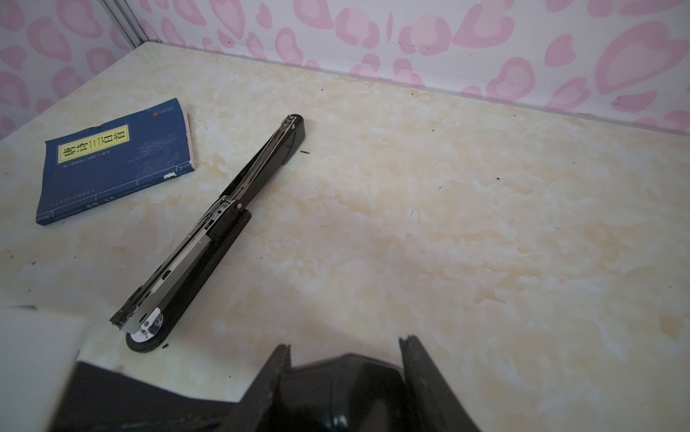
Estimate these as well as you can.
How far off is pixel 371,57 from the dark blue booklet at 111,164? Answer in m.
Just about 0.413 m.
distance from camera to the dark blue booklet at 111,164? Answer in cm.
Close to 32.4 cm.
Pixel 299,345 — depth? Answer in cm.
I'd estimate 21.0 cm.
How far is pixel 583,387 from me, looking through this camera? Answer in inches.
I'd estimate 7.2 in.
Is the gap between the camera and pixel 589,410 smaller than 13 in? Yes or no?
Yes
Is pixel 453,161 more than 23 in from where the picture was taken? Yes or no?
No
